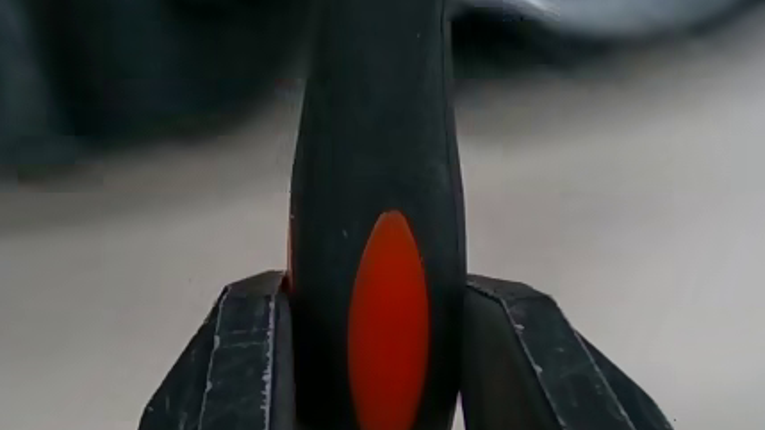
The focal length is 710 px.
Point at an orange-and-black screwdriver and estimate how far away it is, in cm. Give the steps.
Position in the image: (377, 243)
Edges: (293, 179), (460, 184)
Span in the image = sqrt((460 - 293)^2 + (184 - 179)^2) = 167 px
Physical span: about 2.3 cm
Distance from the camera = focal length * physical span / span in the image = 710 * 2.3 / 167 = 9.8 cm
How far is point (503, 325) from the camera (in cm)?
8.3
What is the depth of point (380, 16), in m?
0.10
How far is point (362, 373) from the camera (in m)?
0.10
